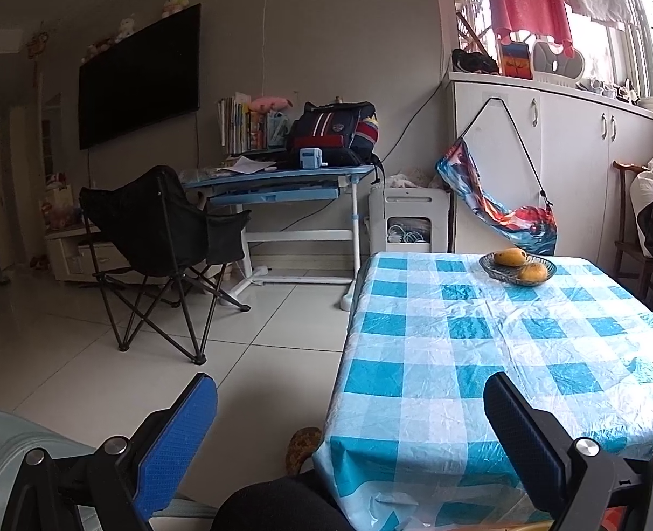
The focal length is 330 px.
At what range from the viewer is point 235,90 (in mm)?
1635

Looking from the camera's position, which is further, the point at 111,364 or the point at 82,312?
the point at 82,312

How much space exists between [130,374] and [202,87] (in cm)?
157.2

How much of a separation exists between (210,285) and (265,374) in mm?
607

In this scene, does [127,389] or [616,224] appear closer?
[127,389]

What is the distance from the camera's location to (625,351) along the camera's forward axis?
282mm

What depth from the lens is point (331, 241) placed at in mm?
1748

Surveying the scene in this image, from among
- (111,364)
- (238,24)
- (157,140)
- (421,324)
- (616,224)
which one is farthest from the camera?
(157,140)

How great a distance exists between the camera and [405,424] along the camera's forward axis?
9.94 inches

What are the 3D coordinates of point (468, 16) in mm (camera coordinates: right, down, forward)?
(782, -1462, 1390)

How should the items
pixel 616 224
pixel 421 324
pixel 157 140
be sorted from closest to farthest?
pixel 421 324 → pixel 616 224 → pixel 157 140

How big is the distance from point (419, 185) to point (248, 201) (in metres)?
0.791

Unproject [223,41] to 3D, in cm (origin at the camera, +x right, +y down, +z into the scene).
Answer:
(-61.3, -129.3, 153.2)

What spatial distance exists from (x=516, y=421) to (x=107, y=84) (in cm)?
267.8

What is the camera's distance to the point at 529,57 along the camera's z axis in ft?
4.143

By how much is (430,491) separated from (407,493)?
20 mm

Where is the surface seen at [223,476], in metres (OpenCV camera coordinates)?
(-0.250, 0.487, 0.639)

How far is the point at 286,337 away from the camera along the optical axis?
4.049 feet

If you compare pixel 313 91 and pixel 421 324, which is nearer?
pixel 421 324

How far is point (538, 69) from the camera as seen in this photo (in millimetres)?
1279

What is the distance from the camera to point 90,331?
4.366 feet

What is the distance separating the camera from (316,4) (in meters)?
1.370

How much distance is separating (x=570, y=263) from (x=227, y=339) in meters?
1.163
